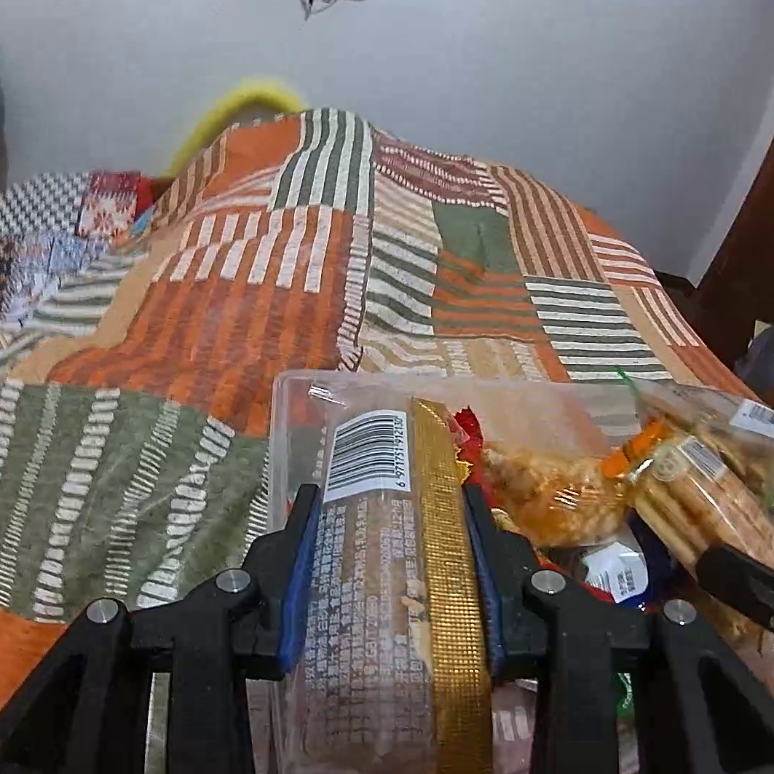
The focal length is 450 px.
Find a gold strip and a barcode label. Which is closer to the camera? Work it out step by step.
Gold strip: pixel (463, 729), depth ≈ 6.2 cm
Barcode label: pixel (370, 446), depth ≈ 11.6 cm
Depths: 6.2 < 11.6
Closer to the camera: gold strip
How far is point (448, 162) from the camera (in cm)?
60.3
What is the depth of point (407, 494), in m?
0.101
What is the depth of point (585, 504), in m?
0.139
